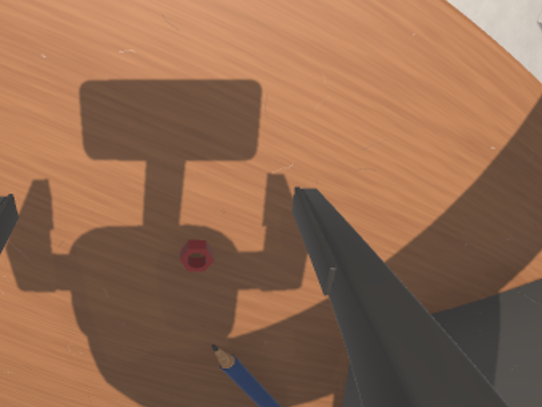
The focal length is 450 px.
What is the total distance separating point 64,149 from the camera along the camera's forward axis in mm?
159

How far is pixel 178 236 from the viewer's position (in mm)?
190

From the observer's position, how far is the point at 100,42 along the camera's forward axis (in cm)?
13.9

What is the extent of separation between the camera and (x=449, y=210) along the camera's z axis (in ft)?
0.682

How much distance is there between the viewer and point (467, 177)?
19.9cm

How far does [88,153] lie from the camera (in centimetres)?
16.1

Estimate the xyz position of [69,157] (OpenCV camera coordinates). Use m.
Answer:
(-0.079, -0.017, 0.161)

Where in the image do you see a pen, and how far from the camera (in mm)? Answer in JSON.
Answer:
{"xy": [249, 385], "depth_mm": 244}

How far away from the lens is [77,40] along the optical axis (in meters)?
0.137

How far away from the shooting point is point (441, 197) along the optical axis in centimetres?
20.3

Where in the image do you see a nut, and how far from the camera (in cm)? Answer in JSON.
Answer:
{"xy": [196, 261], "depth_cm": 19.6}
